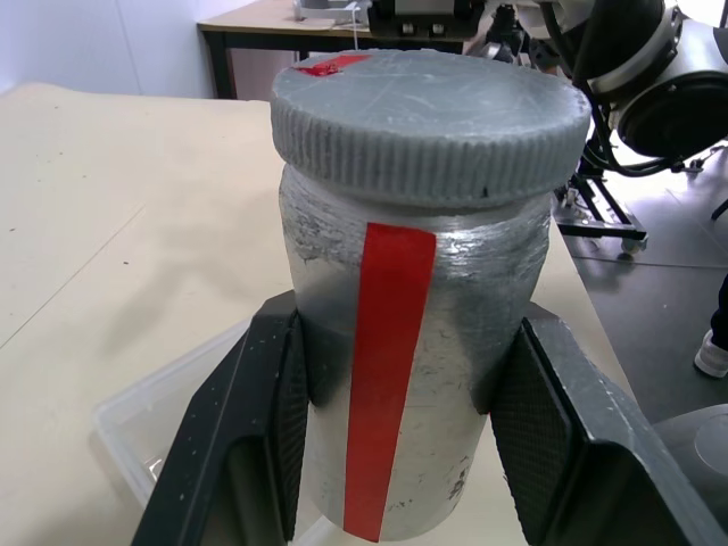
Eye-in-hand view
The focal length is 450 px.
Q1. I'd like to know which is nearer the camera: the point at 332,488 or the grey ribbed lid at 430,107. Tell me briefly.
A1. the grey ribbed lid at 430,107

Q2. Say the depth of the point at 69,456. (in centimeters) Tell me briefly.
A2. About 23.9 cm from the camera.

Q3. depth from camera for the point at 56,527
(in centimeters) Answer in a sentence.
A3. It's roughly 21.1 cm from the lens.

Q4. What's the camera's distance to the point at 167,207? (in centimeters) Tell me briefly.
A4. Maybe 46.5 cm.

